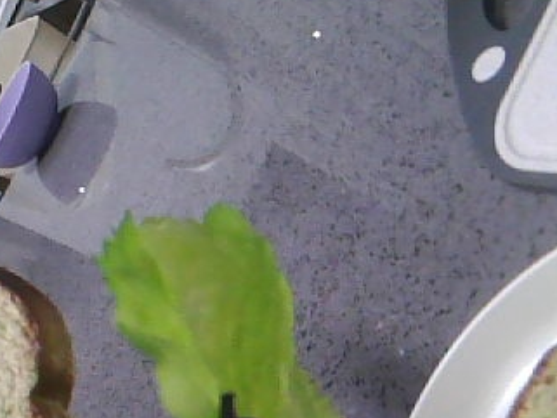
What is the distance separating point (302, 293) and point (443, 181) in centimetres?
8.6

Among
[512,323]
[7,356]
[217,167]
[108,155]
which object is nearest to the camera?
[7,356]

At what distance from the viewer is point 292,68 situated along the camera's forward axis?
0.514 metres

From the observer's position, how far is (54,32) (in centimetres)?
127.5

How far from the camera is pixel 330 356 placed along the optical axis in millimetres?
359

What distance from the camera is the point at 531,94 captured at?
32.5cm

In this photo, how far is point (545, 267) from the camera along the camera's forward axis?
10.23 inches

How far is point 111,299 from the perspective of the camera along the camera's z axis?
1.910 feet

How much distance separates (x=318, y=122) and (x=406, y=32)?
0.210 ft

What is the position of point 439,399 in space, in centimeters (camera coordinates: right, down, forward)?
(5.0, 6.0, 27.2)

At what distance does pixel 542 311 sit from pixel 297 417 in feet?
0.456

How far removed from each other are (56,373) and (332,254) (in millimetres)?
183

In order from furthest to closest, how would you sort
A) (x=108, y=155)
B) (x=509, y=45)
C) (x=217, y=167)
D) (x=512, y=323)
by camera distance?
(x=108, y=155), (x=217, y=167), (x=509, y=45), (x=512, y=323)

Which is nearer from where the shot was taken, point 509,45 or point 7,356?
point 7,356

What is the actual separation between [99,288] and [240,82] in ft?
0.592

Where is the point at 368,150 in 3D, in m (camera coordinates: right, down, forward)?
(0.042, -0.027, 0.407)

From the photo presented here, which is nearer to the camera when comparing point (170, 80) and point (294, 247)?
point (294, 247)

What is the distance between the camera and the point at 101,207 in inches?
27.23

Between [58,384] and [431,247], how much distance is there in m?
0.165

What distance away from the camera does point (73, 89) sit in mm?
955

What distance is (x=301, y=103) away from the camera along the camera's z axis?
0.483 metres

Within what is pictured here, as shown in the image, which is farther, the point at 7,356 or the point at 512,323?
the point at 512,323

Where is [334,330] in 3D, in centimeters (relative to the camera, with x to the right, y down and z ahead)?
(2.4, 5.2, 36.5)
